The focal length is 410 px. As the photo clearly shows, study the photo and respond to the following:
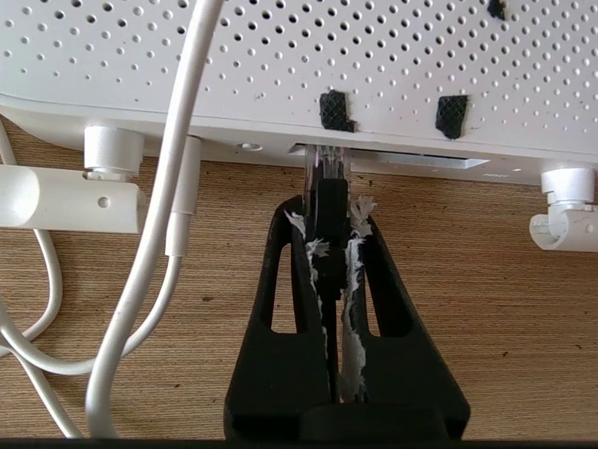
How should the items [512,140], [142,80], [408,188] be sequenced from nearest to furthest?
[142,80] → [512,140] → [408,188]

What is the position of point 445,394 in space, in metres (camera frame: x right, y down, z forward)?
(0.026, 0.030, 0.072)

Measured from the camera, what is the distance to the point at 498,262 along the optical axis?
154 mm

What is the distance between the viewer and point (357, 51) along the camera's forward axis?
0.342 feet

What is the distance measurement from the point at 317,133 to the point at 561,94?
7.3 centimetres

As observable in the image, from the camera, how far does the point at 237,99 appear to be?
0.321 feet

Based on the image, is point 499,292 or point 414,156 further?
point 499,292

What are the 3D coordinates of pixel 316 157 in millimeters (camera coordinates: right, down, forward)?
(5, -18, 112)

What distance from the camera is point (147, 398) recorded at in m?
0.124

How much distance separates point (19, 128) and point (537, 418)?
20.6 cm

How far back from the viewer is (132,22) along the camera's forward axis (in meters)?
0.093

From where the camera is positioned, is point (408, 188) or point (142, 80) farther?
point (408, 188)

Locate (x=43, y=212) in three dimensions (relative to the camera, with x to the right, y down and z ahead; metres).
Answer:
(-0.062, -0.003, 0.096)

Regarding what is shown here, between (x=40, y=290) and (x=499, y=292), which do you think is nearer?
(x=40, y=290)

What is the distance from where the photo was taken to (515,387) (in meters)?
0.151

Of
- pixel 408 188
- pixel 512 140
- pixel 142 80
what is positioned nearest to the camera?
pixel 142 80

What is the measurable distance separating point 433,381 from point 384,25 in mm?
87

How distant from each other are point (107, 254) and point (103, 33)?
2.52 inches

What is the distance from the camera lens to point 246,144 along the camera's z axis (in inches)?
4.49

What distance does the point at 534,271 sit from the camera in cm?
15.7

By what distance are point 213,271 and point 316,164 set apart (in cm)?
4.9

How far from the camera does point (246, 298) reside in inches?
5.21

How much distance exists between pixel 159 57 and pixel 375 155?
67 mm
